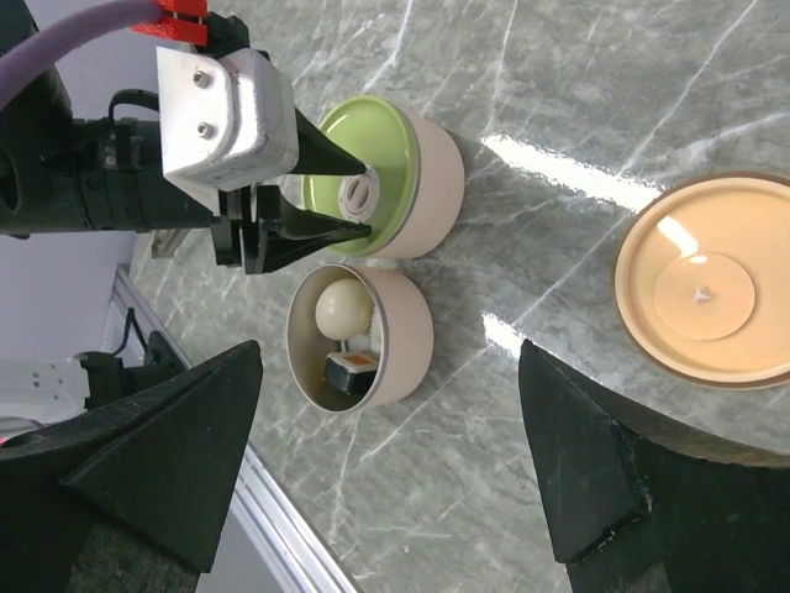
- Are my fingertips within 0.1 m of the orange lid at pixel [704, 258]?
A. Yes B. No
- B.
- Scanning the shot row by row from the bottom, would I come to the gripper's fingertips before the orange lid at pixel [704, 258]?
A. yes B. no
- A.
